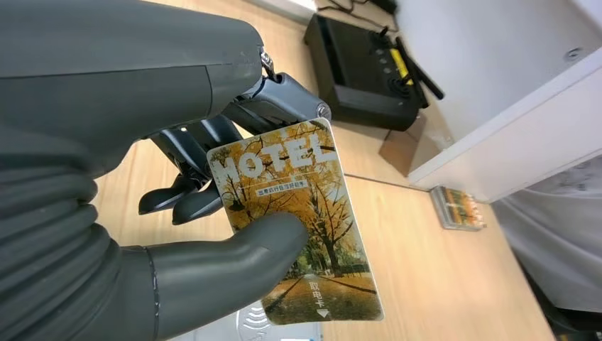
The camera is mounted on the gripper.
<question>How far does the camera sit from the surface at (x=403, y=79)?
A. 15.0in
B. 7.0in</question>
<answer>A</answer>
